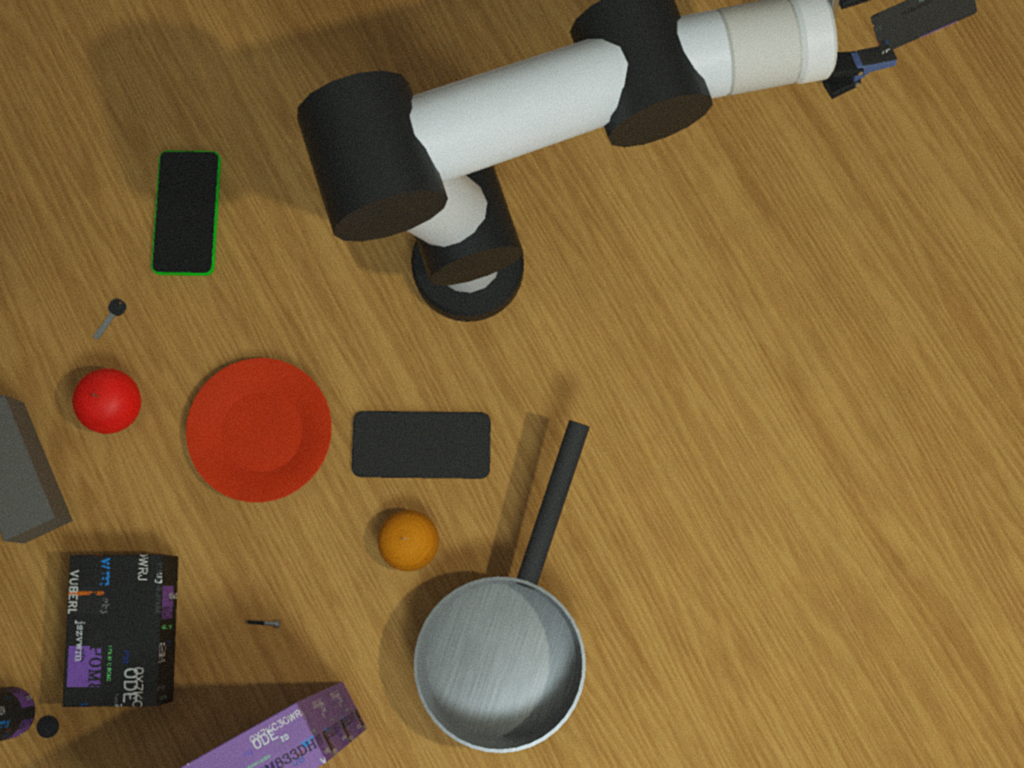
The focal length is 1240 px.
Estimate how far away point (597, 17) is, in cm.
103.3
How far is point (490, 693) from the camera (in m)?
1.305
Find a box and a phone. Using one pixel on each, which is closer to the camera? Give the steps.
Box: pixel (120, 630), depth ≈ 126.3 cm
Phone: pixel (186, 213), depth ≈ 139.4 cm
Compare the depths: 126.3 < 139.4
Answer: box
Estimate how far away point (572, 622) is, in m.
1.228
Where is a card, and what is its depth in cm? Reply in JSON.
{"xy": [917, 20], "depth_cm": 107.4}
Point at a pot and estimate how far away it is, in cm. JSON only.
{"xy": [506, 643], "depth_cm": 131.4}
